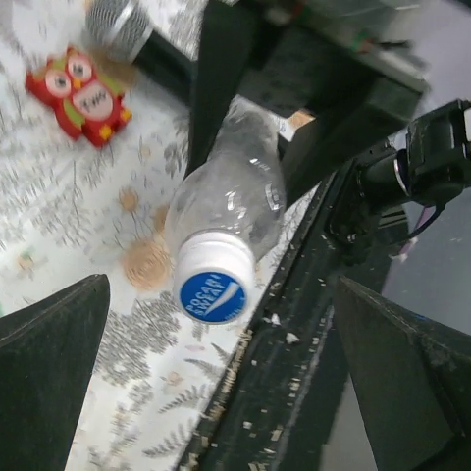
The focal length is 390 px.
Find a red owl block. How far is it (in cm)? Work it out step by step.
Pixel: (82, 97)
Edge pixels: (56, 117), (103, 74)
Apparent span = √((103 − 56)² + (117 − 74)²) = 64 px
Actual span ≈ 5.1 cm
Distance from the camera = focal length × actual span ÷ apparent span = 390 × 5.1 ÷ 64 = 31.1 cm
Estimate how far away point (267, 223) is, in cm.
17.4
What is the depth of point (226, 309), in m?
0.143
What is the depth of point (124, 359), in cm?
28.5
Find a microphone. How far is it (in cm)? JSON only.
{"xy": [120, 28], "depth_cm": 29.1}
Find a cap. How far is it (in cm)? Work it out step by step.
Pixel: (214, 277)
Edge pixels: (209, 323), (219, 231)
Apparent span = √((219 − 209)² + (323 − 231)²) = 93 px
Actual span ≈ 3.5 cm
Distance from the camera = focal length × actual span ÷ apparent span = 390 × 3.5 ÷ 93 = 14.7 cm
